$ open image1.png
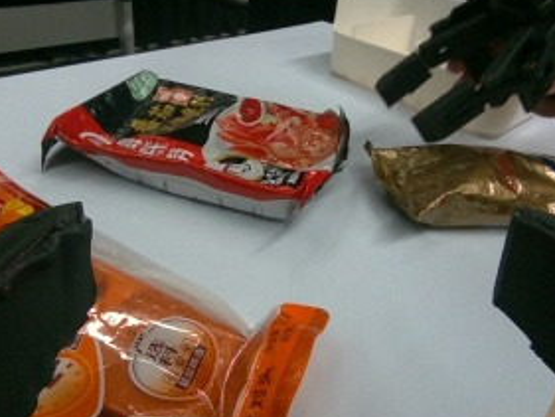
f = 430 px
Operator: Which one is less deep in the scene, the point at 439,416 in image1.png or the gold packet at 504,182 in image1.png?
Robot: The point at 439,416 in image1.png.
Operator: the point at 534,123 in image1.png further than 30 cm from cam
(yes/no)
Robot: Yes.
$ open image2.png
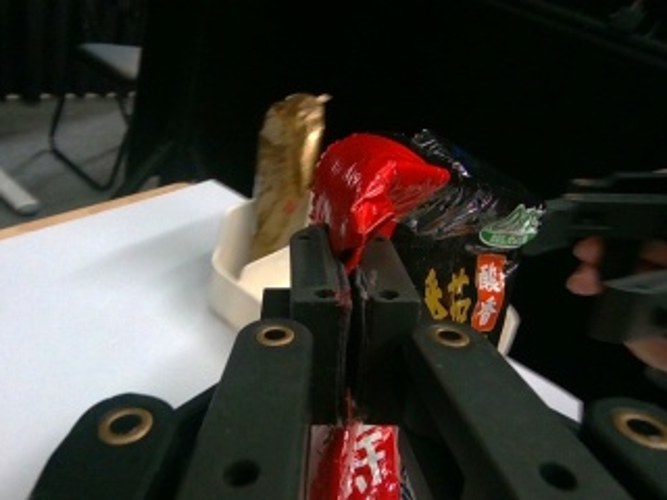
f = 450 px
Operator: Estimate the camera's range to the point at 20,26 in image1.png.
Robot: 149.7 cm.
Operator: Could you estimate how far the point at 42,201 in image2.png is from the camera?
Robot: 146.5 cm.
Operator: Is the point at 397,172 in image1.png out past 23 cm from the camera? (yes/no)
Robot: Yes.
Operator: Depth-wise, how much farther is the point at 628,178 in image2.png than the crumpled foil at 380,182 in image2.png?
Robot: 13.9 cm.
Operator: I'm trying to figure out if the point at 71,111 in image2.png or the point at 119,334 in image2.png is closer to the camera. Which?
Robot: The point at 119,334 in image2.png.
